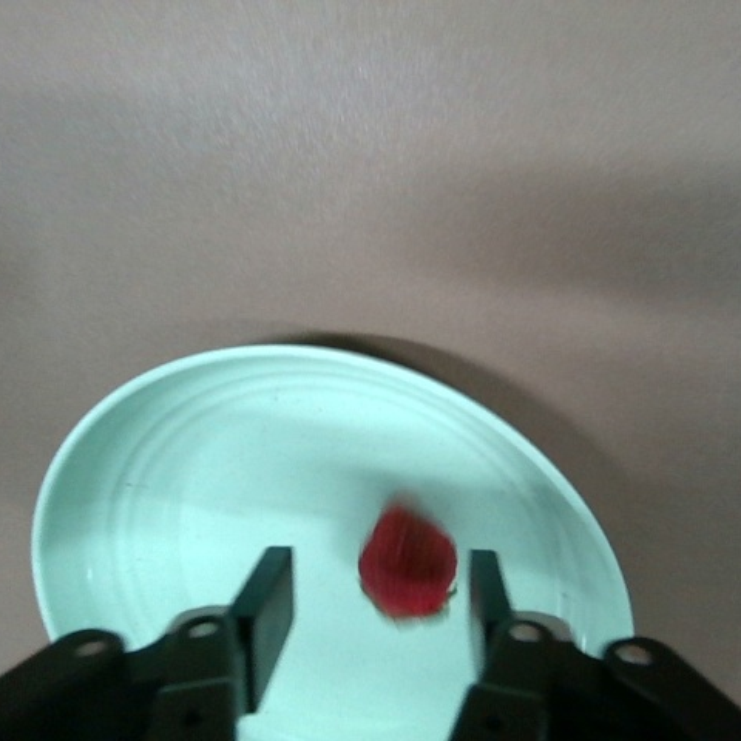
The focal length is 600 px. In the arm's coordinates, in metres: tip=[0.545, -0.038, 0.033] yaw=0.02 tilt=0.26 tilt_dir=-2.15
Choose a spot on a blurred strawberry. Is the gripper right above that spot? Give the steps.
Blurred strawberry: at (409, 564)
Going straight down, the gripper lands at: (379, 603)
Gap right in the image ≈ 0.009 m
Gap up in the image ≈ 0.013 m
Image right, in the arm's axes = (cos(yaw), sin(yaw)) = (cos(0.02), sin(0.02)) = (1.000, 0.020)
Image up, in the arm's axes = (-sin(yaw), cos(yaw)) = (-0.020, 1.000)
Move = gap right × image right + gap up × image up = 0.009 × (1.000, 0.020) + 0.013 × (-0.020, 1.000) = (0.009, 0.013) m
Goal = tip + move = (0.545, -0.038) + (0.009, 0.013) = (0.554, -0.025) m
Distance to move = √(0.009² + 0.013²) = 0.016 m
Lined up (within 0.02 m)? 0.016 < 0.02, so yes
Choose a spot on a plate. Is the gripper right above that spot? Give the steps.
Plate: at (181, 463)
Going straight down, the gripper lands at: (379, 603)
Gap right in the image ≈ -0.075 m
Gap up in the image ≈ 0.020 m
Image right, in the arm's axes = (cos(yaw), sin(yaw)) = (cos(0.02), sin(0.02)) = (1.000, 0.020)
Image up, in the arm's axes = (-sin(yaw), cos(yaw)) = (-0.020, 1.000)
Move = gap right × image right + gap up × image up = -0.075 × (1.000, 0.020) + 0.020 × (-0.020, 1.000) = (-0.075, 0.018) m
Goal = tip + move = (0.545, -0.038) + (-0.075, 0.018) = (0.470, -0.020) m
Distance to move = √((-0.075)² + 0.018²) = 0.077 m
Lined up (within 0.02 m)? 0.077 ≥ 0.02, so no
